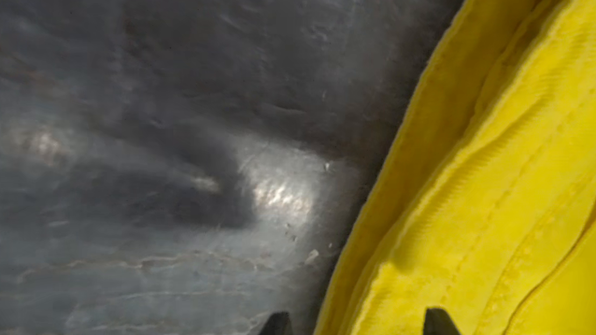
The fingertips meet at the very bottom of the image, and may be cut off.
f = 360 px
[request] Before grasping the yellow cloth at [583, 131], does the gripper need to go left? (yes/no)
[reply] No
[request] For alignment with the yellow cloth at [583, 131], how much vertical motion in the tool frame does the gripper need, in mm? Just the number. Count up as positive.
[reply] 39
[request] What advance is still needed to bring the fingertips level with the yellow cloth at [583, 131], in mm? Just the number.
[reply] 33
